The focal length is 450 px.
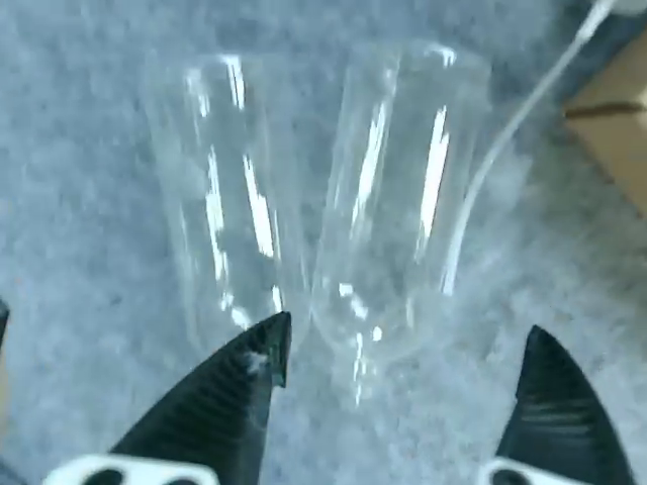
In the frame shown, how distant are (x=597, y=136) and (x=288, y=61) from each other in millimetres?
102

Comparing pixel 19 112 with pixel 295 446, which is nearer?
pixel 19 112

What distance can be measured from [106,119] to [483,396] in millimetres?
173

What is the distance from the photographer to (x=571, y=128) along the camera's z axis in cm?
15.5

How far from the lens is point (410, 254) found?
16.8 centimetres

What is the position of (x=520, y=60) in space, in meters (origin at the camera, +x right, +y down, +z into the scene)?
(0.062, -0.061, 0.153)

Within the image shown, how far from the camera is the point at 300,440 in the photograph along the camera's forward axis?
18.4 centimetres

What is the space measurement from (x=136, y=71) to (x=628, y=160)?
0.159 m

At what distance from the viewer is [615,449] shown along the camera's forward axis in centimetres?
7.8

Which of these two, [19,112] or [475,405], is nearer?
[19,112]

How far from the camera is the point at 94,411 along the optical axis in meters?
0.181

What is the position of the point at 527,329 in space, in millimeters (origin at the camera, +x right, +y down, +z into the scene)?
(73, 33, 174)

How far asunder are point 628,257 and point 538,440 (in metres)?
0.116

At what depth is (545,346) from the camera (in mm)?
107

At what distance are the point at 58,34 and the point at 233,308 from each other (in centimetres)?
11.0

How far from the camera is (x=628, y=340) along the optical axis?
17.5 centimetres

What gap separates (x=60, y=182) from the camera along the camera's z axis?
0.162 metres

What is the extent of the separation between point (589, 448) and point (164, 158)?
0.147m

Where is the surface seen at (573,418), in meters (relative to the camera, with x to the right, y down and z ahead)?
(0.044, 0.033, 0.085)

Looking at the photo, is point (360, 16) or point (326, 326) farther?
point (326, 326)

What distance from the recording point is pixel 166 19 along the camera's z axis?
150mm
